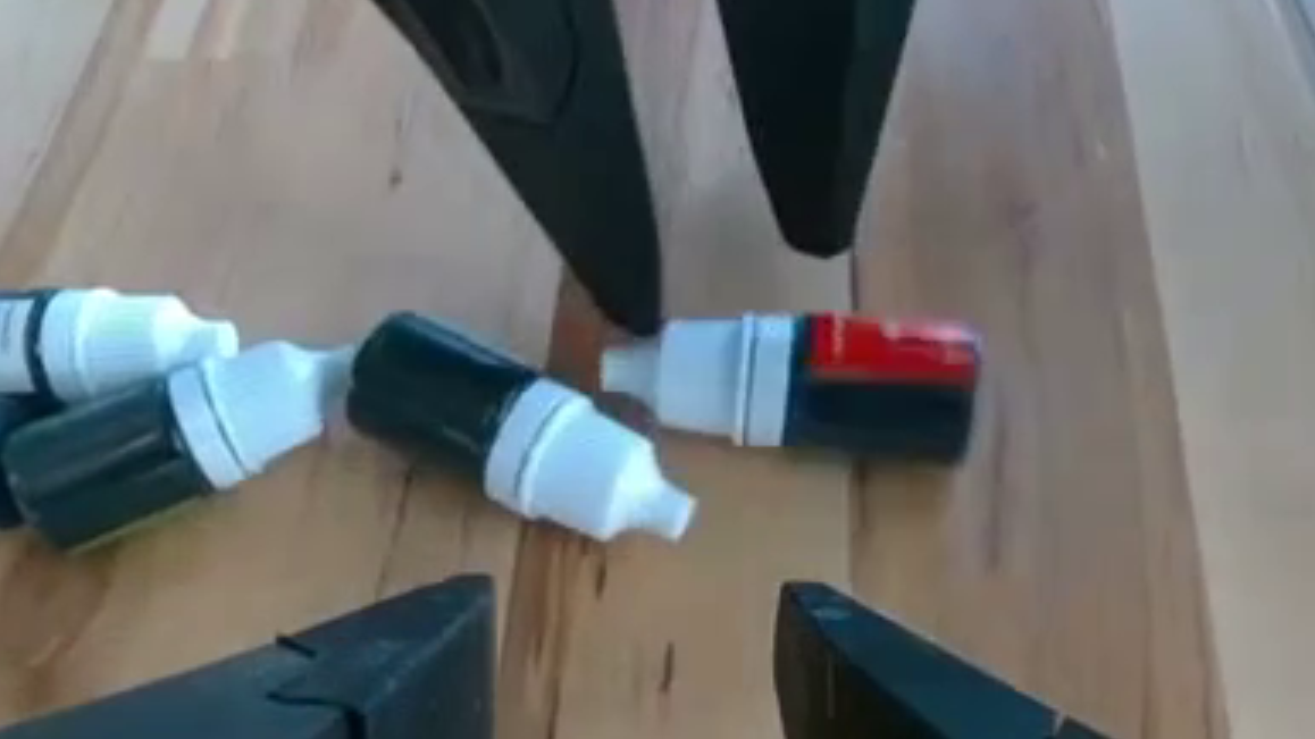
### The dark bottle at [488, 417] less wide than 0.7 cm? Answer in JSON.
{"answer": false}

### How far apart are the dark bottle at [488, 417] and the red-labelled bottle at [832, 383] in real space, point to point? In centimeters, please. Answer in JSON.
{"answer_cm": 4.6}

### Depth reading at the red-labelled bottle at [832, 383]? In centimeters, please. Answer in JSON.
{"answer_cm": 14.7}

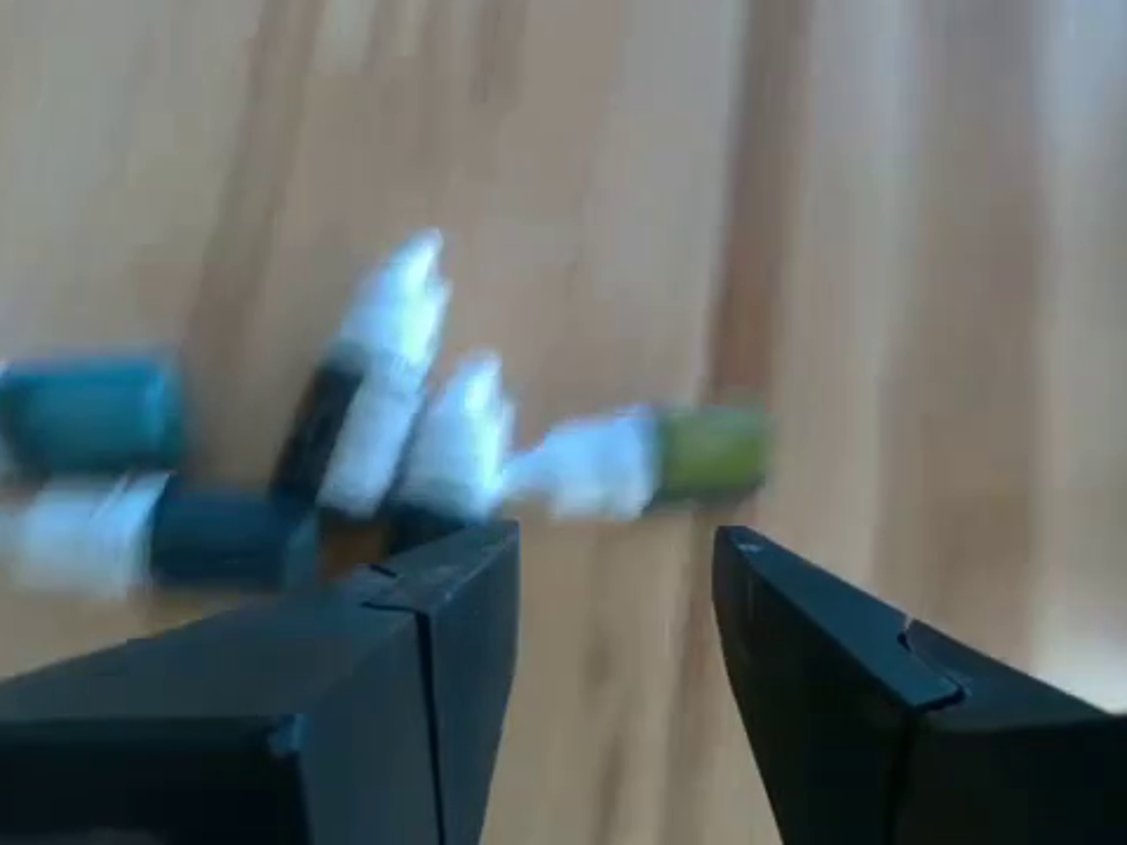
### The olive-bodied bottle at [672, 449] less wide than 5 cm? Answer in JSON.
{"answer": true}

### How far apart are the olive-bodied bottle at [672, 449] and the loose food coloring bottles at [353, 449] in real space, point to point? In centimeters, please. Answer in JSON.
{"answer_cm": 5.8}

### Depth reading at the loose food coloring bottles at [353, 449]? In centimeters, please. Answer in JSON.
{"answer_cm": 12.2}

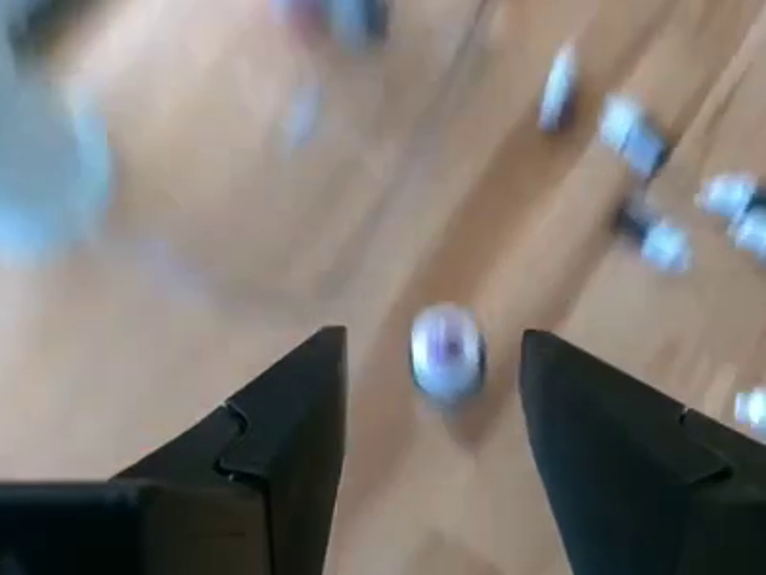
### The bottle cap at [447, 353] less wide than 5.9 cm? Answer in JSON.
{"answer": true}

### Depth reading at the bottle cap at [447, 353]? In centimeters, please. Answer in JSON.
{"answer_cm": 34.3}

